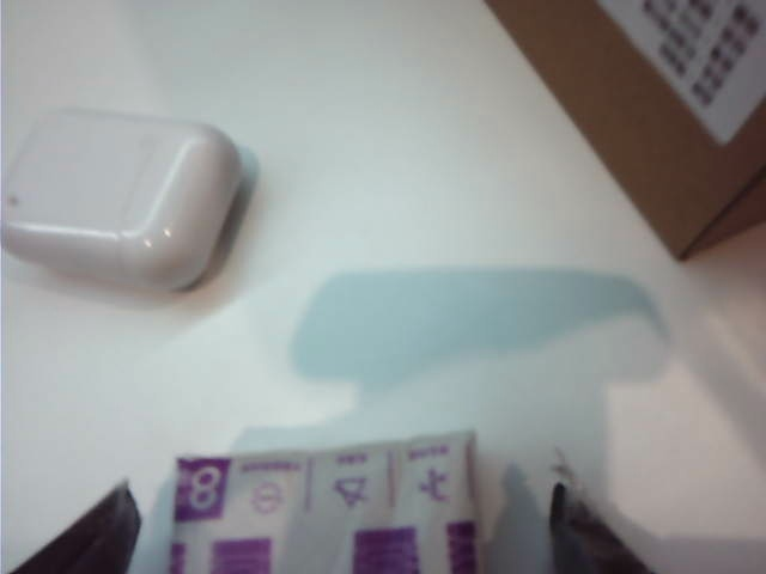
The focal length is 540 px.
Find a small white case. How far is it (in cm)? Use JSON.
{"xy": [117, 199], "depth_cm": 12.1}
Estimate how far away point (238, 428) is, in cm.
12.1
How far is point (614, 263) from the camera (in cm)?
12.7
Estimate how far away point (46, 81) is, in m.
0.164
